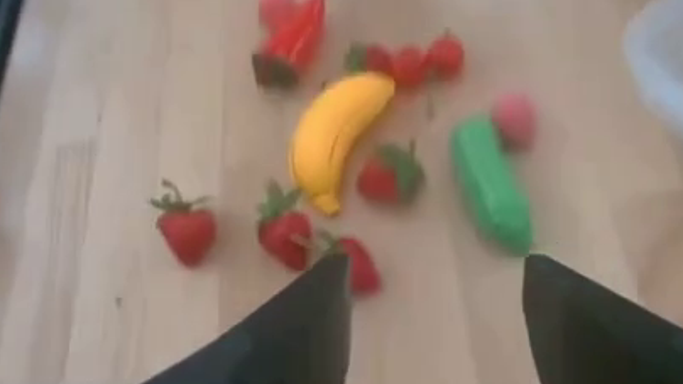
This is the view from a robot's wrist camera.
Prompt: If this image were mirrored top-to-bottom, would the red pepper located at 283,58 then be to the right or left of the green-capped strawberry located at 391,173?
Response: left

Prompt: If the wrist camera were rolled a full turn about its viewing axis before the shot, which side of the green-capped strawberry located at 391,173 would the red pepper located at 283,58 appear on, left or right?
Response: left

